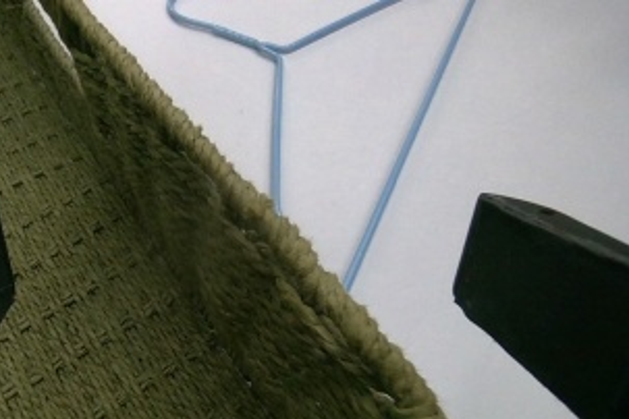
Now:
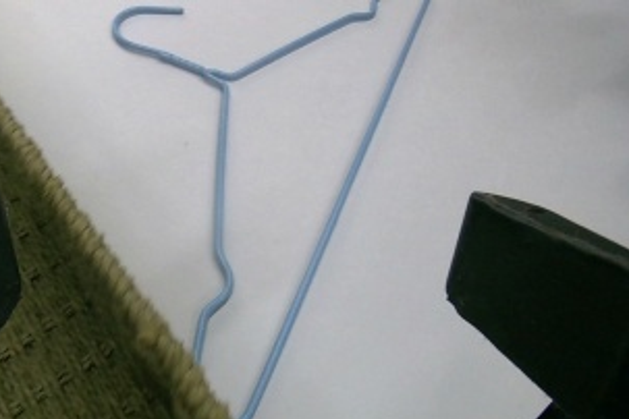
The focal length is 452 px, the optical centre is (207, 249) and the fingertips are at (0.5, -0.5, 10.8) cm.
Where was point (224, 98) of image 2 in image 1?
[278, 69]
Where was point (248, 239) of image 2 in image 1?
[302, 204]
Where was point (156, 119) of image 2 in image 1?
[212, 88]
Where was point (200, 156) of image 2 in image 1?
[255, 123]
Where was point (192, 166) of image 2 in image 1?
[247, 133]
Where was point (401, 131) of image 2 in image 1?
[459, 101]
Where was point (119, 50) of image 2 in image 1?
[174, 25]
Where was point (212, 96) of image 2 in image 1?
[266, 68]
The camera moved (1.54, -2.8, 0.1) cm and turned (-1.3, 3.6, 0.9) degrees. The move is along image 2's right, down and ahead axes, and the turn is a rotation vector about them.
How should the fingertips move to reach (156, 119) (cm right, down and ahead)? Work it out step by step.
Match in image 1: (212, 88)
Lens distortion: small
Corrected for the turn = (212, 88) rotated by (1.3, -3.6, -0.9) degrees = (181, 76)
Shift in y = 76 − 119 = -43 px
Pixels from centre = 76 − 249 = -173 px
Depth = (focal length × move down − pixels from centre × move ahead) / shift = (452 × (-2.8) − (-173) × 0.1) / (-43) = (-1265.6 − (-17.3)) / (-43) = -1248.3 / (-43) = 29.0 cm
Right of the camera = (x − centre x) × depth / focal length = (156 − 207) × 29.0 / 452 = -3.3 cm
Down from the camera = (y − centre y) × depth / focal length = (119 − 249) × 29.0 / 452 = -8.3 cm
From the fingertips = (right, down, depth) − fingertips = (-3.3, -8.3, 29.0) − (0.5, -0.5, 10.8) = (-3.8, -7.8, 18.2) cm
Between the fingers? no
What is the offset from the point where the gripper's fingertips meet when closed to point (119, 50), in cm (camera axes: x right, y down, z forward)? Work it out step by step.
Match in image 1: (174, 25)
Lens distortion: small
Corrected for the turn = (174, 25) rotated by (1.3, -3.6, -0.9) degrees = (141, 11)
Shift in y = 11 − 50 = -39 px
Pixels from centre = 11 − 249 = -238 px
Depth = (focal length × move down − pixels from centre × move ahead) / shift = (452 × (-2.8) − (-238) × 0.1) / (-39) = (-1265.6 − (-23.8)) / (-39) = -1241.8 / (-39) = 31.8 cm
Right of the camera = (x − centre x) × depth / focal length = (119 − 207) × 31.8 / 452 = -6.2 cm
Down from the camera = (y − centre y) × depth / focal length = (50 − 249) × 31.8 / 452 = -14.0 cm
From the fingertips = (right, down, depth) − fingertips = (-6.2, -14.0, 31.8) − (0.5, -0.5, 10.8) = (-6.7, -13.5, 21.0) cm
Between the fingers? no
